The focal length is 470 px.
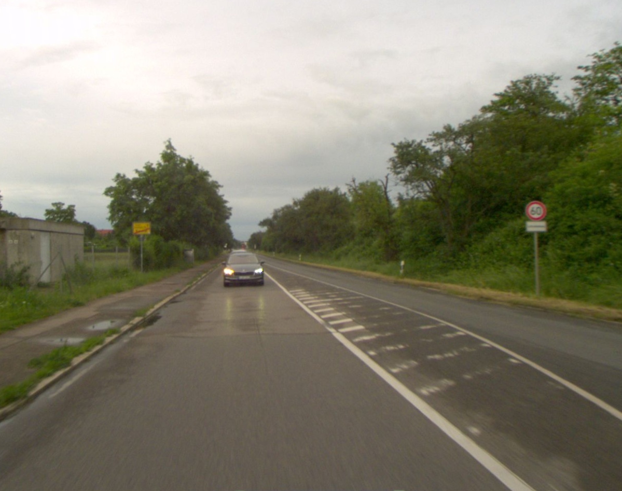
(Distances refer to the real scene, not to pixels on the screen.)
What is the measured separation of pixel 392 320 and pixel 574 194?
12.0m

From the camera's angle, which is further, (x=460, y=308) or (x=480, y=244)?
(x=480, y=244)

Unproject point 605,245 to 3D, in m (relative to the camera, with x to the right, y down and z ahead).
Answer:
(9.36, 0.02, 17.14)

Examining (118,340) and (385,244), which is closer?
(118,340)

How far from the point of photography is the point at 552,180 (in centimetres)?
2389

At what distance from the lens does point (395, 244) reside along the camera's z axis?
119ft

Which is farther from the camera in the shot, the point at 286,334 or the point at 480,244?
the point at 480,244

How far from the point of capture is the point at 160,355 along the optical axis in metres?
7.30

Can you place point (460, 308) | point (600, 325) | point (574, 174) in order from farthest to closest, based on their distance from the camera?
point (574, 174), point (460, 308), point (600, 325)

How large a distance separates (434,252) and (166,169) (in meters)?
21.7

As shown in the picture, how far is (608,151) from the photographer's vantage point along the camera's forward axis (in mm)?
22135

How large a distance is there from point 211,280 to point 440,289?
467 inches

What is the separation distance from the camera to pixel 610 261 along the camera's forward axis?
16.6 meters

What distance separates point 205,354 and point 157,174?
102 ft

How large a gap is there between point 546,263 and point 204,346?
15.4 meters

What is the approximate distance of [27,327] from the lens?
920 cm

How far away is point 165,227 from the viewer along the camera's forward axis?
35.5 m

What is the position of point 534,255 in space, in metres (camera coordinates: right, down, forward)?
(8.75, 0.42, 20.84)

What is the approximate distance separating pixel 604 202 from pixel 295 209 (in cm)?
5172

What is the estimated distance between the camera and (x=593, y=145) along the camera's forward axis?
2748 cm

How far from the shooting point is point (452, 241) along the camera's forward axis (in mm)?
26736

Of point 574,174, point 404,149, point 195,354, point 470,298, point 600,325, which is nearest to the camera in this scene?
point 195,354

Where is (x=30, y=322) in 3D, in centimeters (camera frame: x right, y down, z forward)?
(-651, 178, 998)
